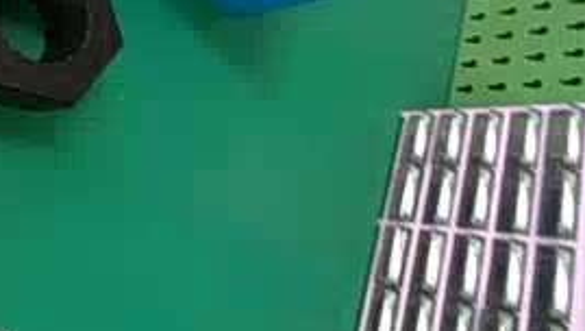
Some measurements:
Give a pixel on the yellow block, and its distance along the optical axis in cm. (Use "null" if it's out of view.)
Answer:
null
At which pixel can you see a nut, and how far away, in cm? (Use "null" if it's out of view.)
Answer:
<20, 11>, 25.4 cm
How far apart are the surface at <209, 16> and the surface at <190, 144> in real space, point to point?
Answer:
10.8 cm.
